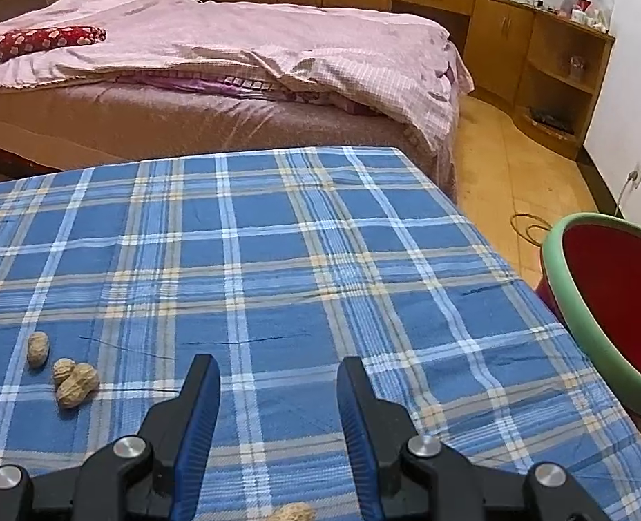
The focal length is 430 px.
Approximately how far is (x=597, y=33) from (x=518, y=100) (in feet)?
2.714

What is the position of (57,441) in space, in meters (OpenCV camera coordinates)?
(-0.144, 0.103, 0.189)

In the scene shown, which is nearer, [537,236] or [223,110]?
[223,110]

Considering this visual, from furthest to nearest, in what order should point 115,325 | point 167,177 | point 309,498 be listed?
point 167,177 > point 115,325 > point 309,498

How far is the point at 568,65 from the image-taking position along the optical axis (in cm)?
214.3

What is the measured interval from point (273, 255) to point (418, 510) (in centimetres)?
28.0

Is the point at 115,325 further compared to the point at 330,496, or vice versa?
the point at 115,325

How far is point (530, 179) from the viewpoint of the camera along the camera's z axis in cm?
188.7

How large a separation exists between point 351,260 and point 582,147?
2432 millimetres

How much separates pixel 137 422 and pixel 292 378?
0.313 ft

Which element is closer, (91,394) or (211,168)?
(91,394)

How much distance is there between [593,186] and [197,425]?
91.59 inches

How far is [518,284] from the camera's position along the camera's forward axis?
33.7 cm

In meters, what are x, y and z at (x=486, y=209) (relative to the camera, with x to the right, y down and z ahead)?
(0.662, -0.201, 1.593)

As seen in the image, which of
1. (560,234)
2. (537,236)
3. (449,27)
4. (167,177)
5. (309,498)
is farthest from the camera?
(449,27)

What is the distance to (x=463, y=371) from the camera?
0.861ft

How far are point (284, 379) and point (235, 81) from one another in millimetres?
885

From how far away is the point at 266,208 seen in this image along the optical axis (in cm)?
38.9

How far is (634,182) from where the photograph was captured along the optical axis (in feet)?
4.603

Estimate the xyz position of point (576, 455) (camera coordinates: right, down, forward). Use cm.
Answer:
(16.4, 12.1, 21.2)

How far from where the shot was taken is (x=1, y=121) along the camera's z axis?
117.1 cm

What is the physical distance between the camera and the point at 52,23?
1.414 metres

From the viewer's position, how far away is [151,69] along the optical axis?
3.230 ft
